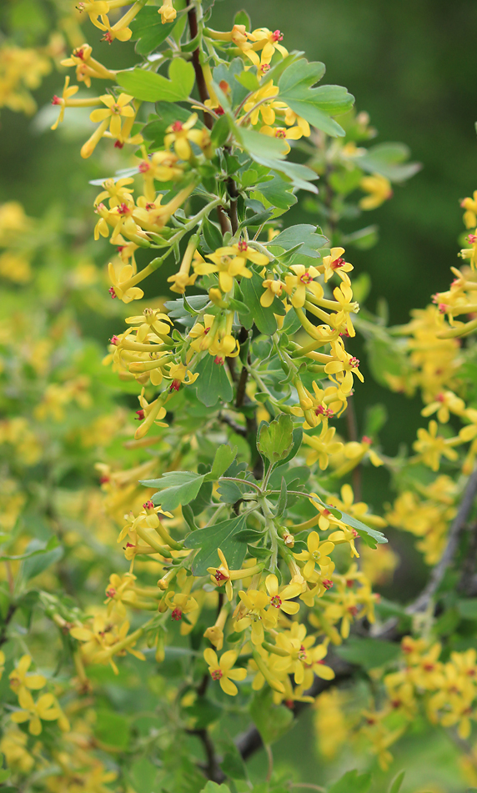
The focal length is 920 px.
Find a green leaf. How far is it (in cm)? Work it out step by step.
Pixel: (313, 97)
Opposite edges: (286, 68), (343, 134)
Size in the image = sqrt((343 - 286)^2 + (134 - 68)^2) = 87 px
Actual size: about 2.5 cm
Distance = focal length * actual size / size in the image = 920 * 2.5 / 87 = 26.4 cm
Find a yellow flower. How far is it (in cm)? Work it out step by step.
Pixel: (230, 263)
Opposite edges: (196, 272), (264, 255)
Size in the image = sqrt((264 - 196)^2 + (272 - 255)^2) = 70 px
Actual size: about 2.0 cm
Distance = focal length * actual size / size in the image = 920 * 2.0 / 70 = 26.3 cm
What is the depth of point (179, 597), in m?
0.276
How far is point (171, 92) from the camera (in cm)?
25.8
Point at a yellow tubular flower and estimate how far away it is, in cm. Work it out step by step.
Pixel: (35, 710)
Opposite edges: (12, 713), (60, 710)
Size in the image = sqrt((60 - 12)^2 + (713 - 710)^2) = 48 px
Actual size: about 1.8 cm
Distance = focal length * actual size / size in the image = 920 * 1.8 / 48 = 34.5 cm
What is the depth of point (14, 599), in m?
0.355
